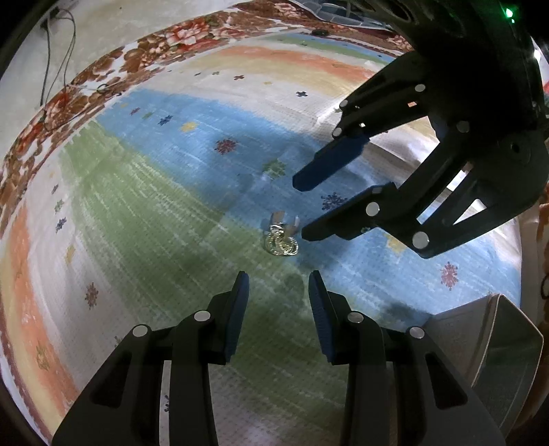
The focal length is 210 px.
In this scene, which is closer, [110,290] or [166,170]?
[110,290]

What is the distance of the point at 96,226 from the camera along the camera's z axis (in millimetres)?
148

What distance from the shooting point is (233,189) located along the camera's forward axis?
166 mm

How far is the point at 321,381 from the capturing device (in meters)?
0.103

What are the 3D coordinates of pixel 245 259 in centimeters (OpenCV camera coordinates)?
(-2.2, 2.2, 14.0)

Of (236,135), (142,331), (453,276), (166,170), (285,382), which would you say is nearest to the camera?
(142,331)

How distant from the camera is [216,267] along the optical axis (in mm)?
137

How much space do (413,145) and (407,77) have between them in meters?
0.150

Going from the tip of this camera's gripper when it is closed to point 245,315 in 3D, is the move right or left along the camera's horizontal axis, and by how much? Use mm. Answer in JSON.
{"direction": "left", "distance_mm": 20}

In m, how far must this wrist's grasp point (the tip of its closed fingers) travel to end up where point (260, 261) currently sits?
0.019

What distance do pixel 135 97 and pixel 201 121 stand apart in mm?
242

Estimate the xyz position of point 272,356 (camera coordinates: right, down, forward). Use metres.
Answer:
(-0.003, 0.080, 0.111)

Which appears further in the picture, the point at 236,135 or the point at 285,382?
the point at 236,135

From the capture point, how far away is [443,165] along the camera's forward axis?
0.208 ft

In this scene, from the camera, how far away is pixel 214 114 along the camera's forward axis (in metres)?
0.219

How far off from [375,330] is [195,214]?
143 mm

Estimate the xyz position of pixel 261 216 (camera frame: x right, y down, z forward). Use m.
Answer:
(-0.012, -0.008, 0.155)

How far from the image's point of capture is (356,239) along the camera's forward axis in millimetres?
148

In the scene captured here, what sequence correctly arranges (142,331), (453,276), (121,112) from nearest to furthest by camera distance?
(142,331), (453,276), (121,112)

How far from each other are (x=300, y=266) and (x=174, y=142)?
0.600 ft

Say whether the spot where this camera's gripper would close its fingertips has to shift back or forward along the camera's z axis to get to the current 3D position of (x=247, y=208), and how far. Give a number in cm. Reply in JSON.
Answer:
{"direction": "forward", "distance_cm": 2.8}

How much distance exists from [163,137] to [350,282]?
240mm

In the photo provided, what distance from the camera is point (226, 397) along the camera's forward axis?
3.77 inches

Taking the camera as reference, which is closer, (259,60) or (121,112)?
(121,112)

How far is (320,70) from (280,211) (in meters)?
0.318

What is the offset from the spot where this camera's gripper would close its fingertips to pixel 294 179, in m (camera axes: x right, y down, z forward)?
(0.011, -0.067, 0.011)

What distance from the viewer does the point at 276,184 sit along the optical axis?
16.9 centimetres
